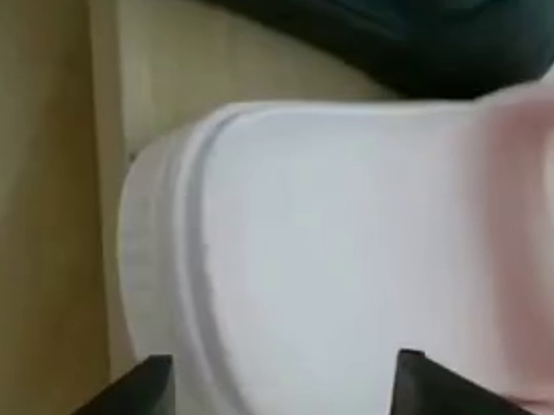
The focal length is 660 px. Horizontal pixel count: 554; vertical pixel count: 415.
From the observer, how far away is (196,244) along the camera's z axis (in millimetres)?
124

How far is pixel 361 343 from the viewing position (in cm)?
15.8

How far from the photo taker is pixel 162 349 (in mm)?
124

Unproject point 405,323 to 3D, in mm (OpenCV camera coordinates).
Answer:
(33, 31, 172)

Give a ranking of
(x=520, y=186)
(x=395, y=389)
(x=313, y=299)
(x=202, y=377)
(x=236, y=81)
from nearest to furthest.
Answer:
(x=395, y=389) < (x=202, y=377) < (x=313, y=299) < (x=236, y=81) < (x=520, y=186)

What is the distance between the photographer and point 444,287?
0.613ft

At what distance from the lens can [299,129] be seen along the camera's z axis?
15.4 cm

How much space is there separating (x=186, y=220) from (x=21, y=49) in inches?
3.59

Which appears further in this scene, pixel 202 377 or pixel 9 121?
pixel 9 121

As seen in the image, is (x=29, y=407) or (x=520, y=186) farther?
(x=520, y=186)

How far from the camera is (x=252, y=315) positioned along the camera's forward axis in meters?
0.132

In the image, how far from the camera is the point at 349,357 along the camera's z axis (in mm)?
154

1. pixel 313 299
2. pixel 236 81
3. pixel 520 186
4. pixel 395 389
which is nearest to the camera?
pixel 395 389

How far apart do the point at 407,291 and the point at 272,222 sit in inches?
2.03

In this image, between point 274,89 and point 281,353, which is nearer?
point 281,353

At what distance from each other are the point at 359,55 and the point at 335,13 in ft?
0.077

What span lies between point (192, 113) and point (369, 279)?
60mm

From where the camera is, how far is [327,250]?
154 mm

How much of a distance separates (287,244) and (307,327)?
0.019 meters

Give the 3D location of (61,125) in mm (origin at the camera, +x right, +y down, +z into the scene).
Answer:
(-63, -24, 187)

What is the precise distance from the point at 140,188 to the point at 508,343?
12.9cm

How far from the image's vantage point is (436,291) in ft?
0.602

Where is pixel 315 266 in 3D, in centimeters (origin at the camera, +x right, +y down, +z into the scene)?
(0.8, 1.4, 15.0)
